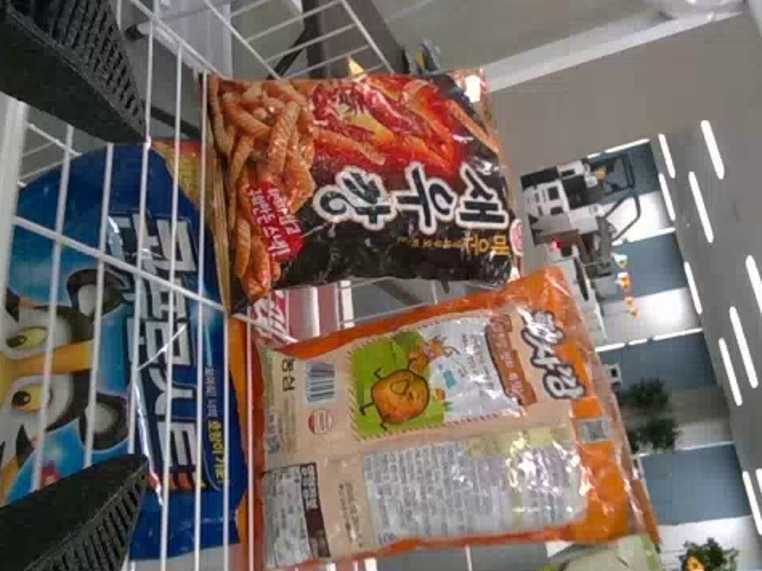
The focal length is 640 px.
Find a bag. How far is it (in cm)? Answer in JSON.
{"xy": [369, 178], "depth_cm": 38.8}
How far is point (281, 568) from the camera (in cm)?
33.8
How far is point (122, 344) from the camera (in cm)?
38.6
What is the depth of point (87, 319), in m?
0.39
